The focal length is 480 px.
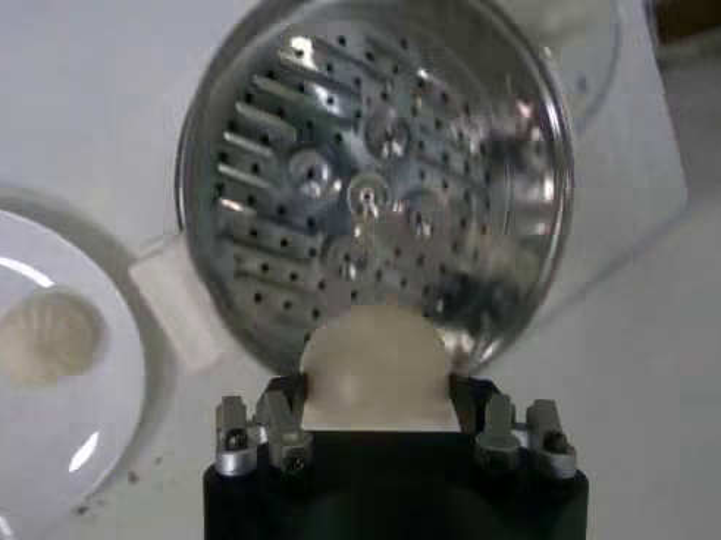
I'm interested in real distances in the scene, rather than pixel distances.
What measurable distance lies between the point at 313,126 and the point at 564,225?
0.685ft

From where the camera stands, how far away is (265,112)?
1.142 feet

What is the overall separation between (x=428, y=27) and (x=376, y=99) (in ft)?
0.204

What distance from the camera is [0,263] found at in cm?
41.9

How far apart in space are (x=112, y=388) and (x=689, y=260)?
79.5cm

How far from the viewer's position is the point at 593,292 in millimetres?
686

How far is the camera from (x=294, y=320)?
1.251ft

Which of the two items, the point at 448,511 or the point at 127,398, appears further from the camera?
the point at 127,398

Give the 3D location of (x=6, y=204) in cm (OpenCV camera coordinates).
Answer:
(-31.4, -5.8, 42.0)

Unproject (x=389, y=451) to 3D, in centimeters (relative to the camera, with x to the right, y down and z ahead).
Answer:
(0.9, 5.8, 15.4)

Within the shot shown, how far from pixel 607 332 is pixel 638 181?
0.220 meters

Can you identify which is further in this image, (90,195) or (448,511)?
(90,195)

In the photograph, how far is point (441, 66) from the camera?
0.378 metres

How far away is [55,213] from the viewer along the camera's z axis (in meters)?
0.434

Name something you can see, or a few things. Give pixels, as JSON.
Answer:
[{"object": "bun", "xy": [376, 367]}]

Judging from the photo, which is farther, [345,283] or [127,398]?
[127,398]

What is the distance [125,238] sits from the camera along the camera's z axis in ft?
1.505

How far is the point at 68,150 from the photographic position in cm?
43.0
